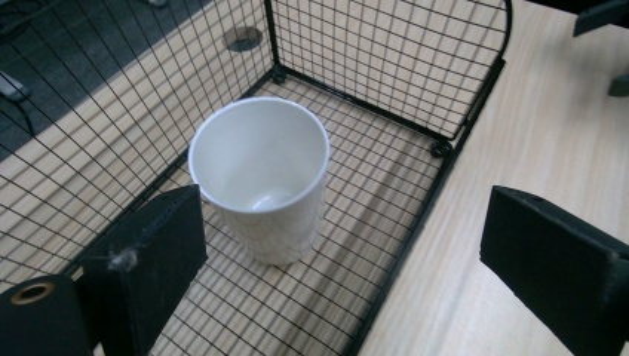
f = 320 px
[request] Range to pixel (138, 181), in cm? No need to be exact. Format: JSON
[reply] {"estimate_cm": 28}
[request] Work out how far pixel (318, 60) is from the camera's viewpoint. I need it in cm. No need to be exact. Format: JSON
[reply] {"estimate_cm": 36}
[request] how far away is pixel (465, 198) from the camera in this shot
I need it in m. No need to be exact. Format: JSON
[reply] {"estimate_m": 0.27}
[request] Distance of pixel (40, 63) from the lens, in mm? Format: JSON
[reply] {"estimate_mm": 1265}
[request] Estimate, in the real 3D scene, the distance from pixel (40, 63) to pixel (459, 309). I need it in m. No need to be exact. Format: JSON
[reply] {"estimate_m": 1.67}
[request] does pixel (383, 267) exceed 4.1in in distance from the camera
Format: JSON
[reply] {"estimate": true}
